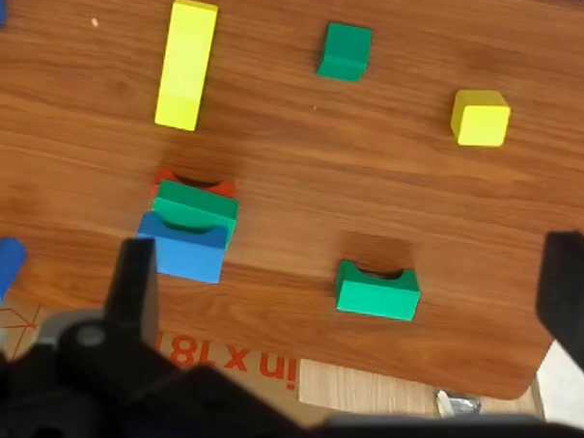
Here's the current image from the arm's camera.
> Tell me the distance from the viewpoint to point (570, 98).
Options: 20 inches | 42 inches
20 inches
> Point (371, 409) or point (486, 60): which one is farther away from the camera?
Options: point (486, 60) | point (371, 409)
point (371, 409)
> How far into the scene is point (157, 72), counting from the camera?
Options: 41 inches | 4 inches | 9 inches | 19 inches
19 inches
